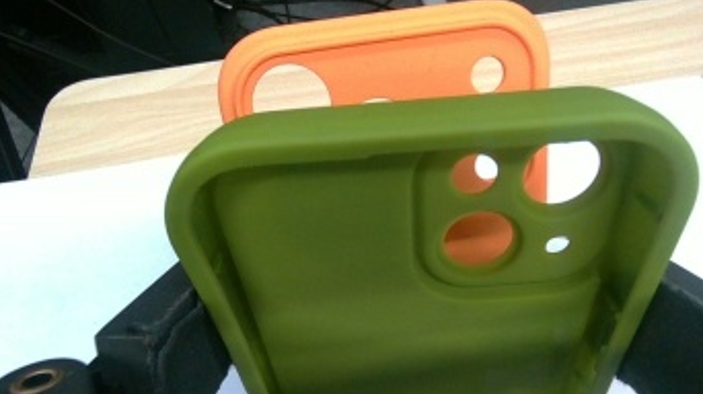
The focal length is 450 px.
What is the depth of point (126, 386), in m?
0.066
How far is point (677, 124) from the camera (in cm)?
23.8
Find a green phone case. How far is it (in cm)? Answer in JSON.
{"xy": [426, 362], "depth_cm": 9.1}
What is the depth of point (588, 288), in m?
0.082
